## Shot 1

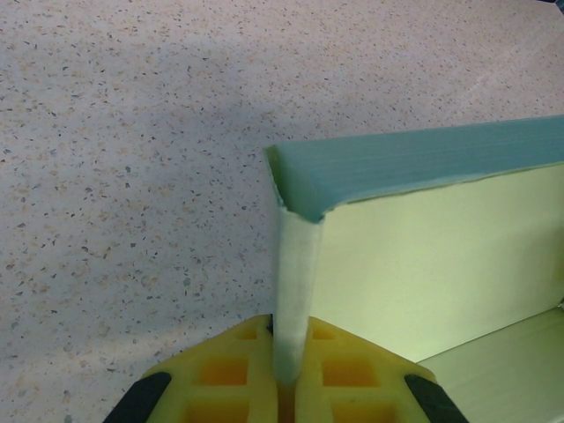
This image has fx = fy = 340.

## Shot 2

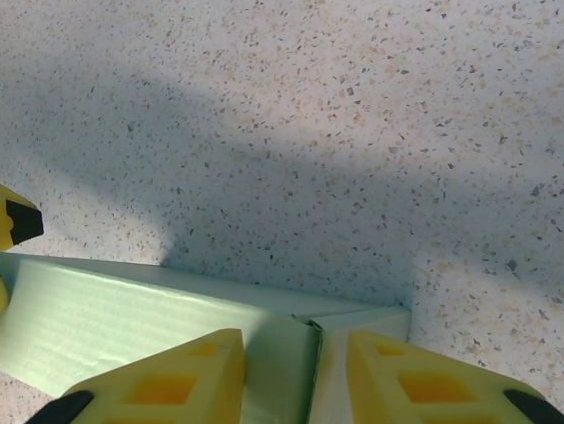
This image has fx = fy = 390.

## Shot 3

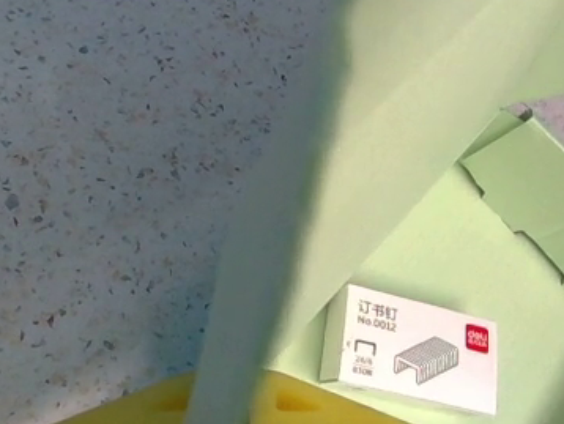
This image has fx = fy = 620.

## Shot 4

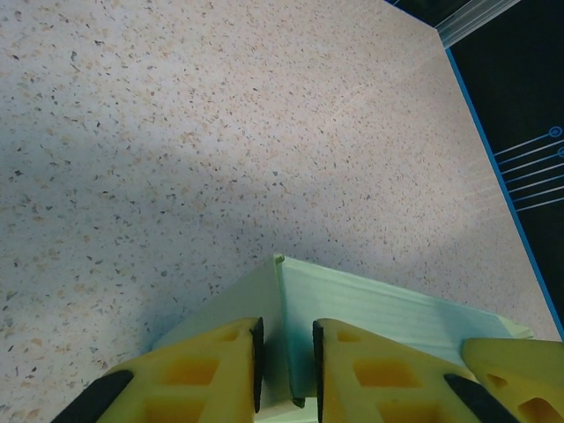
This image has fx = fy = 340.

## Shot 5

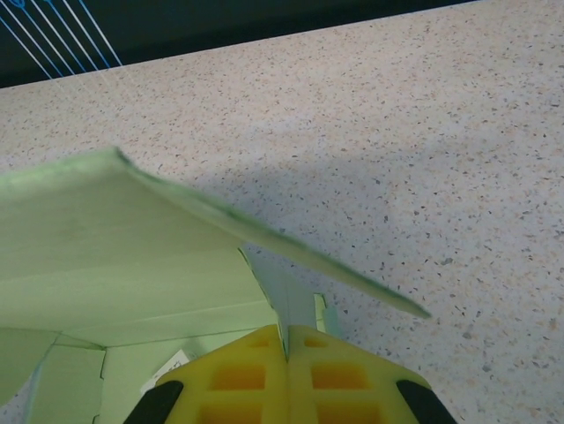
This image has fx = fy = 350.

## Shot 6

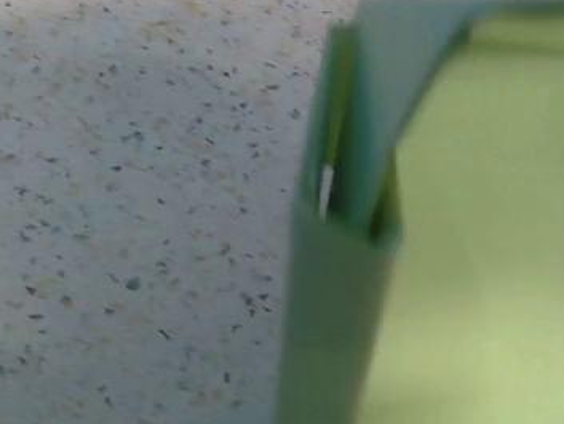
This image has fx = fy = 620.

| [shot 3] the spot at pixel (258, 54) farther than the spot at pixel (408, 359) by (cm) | 4.3 |
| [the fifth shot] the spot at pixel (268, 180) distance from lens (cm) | 27.5 |
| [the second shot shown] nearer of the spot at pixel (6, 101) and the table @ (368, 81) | table @ (368, 81) |
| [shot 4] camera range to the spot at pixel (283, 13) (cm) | 32.2 |
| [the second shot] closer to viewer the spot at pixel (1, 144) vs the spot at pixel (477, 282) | spot at pixel (477, 282) |
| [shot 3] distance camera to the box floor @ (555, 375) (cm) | 23.7 |
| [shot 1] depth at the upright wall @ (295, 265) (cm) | 5.8 |
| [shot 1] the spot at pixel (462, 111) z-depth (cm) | 36.1 |
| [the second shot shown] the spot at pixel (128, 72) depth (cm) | 29.5 |
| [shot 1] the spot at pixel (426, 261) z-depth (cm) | 13.6 |
